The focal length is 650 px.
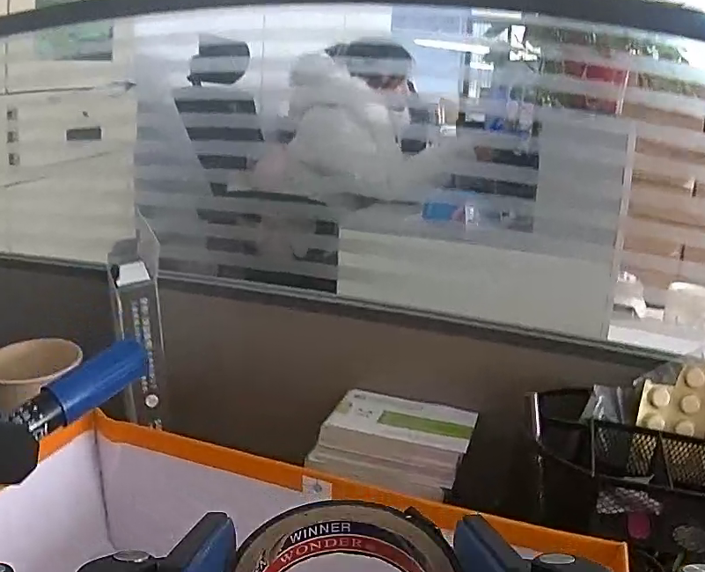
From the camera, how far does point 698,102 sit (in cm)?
34.6

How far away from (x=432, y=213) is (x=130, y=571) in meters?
0.351

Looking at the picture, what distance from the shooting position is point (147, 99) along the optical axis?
1.508 feet

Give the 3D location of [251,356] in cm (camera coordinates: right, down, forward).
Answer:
(-7.4, 5.1, 47.8)

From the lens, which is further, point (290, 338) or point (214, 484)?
point (290, 338)

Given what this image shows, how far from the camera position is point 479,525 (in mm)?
120

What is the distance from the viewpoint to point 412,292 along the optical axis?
0.436 metres

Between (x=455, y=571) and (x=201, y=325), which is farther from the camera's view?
(x=201, y=325)

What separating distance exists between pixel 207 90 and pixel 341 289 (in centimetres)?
17.0

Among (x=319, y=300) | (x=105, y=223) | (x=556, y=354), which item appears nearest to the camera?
(x=556, y=354)

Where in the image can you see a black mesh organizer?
(691, 471)

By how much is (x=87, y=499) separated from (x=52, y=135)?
0.306 meters

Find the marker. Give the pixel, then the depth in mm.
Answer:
[84,383], 204 mm

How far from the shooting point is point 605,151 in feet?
1.223

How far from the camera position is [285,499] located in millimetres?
302

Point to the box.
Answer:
(541, 540)

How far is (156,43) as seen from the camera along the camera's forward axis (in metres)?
0.445

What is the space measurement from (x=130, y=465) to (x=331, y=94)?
0.259 meters

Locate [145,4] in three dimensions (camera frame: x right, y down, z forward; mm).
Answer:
(-149, -212, 439)

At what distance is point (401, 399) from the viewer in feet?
1.463
